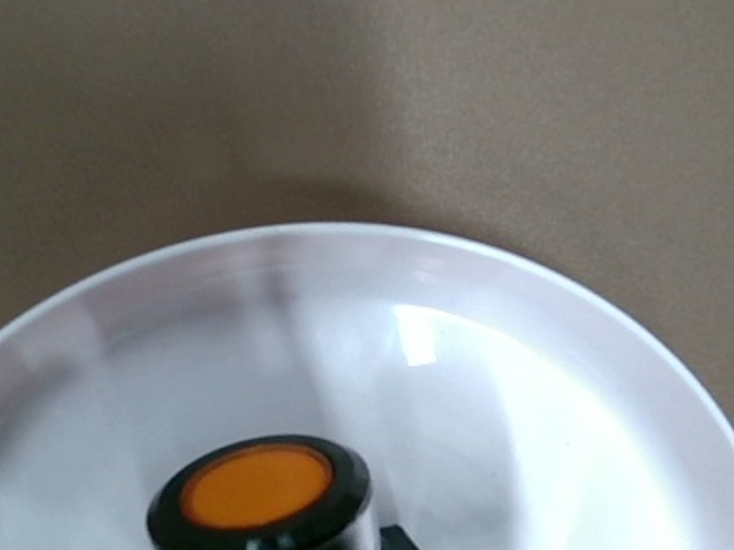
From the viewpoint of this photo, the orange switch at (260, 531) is 4.2 in away.
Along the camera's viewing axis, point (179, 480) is 4.8 in out.
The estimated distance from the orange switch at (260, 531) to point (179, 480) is 0.9 in.
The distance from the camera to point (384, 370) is 5.5 in.
